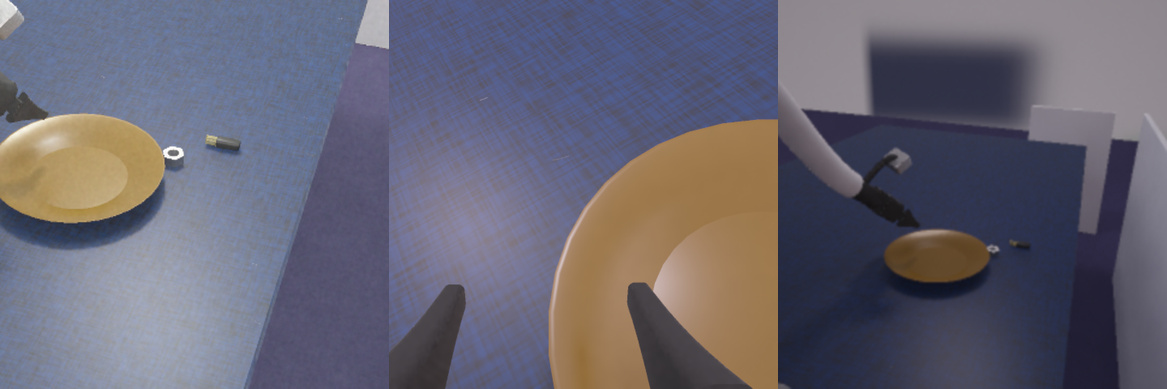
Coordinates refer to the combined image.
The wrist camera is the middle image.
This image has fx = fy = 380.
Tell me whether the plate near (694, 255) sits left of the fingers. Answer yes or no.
No
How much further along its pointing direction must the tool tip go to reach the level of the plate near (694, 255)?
0.058 m
